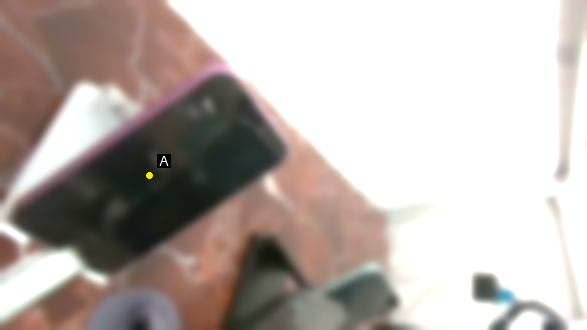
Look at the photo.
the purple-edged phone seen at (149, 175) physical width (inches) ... 2.9
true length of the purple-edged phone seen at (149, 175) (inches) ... 5.8
